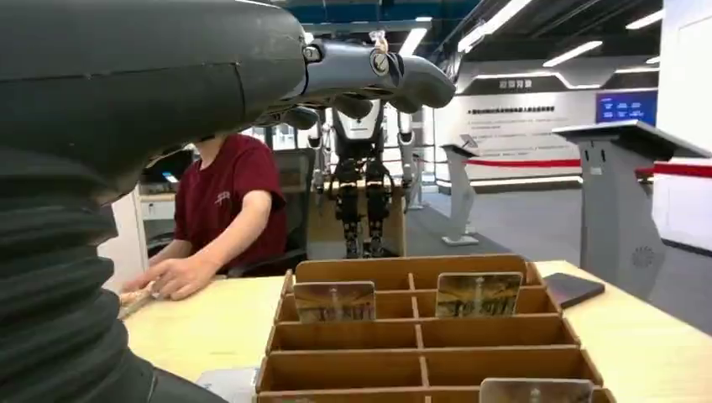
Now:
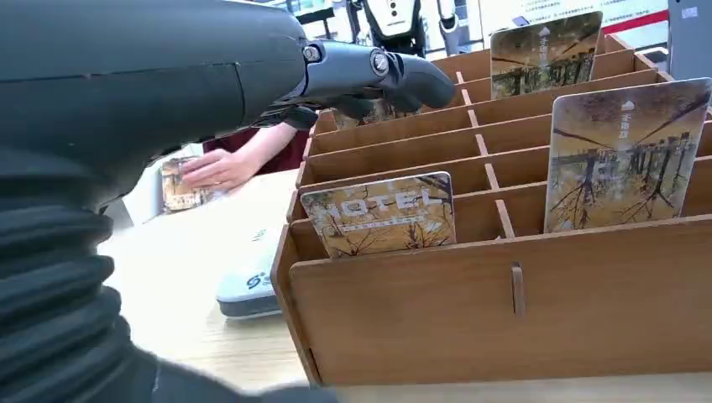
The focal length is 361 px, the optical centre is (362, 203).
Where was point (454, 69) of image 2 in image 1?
[406, 270]
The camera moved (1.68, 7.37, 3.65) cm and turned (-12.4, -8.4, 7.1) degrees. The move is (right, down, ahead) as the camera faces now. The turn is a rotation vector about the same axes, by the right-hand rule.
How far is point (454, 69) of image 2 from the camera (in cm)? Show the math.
Same point in image 1: (406, 270)
Lens distortion: small
Without the rotation = (406, 270) rotated by (12.4, 8.4, -7.1) degrees = (463, 183)
Disparity in y = 183 - 69 = 114 px
Pixels from centre = 183 - 203 = -20 px
Depth = (focal length × move down - pixels from centre × move ahead) / disparity = (361 × 7.37 - (-20) × 3.65) / 114 = (2660.57 - (-73)) / 114 = 2733.57 / 114 = 24.0 cm
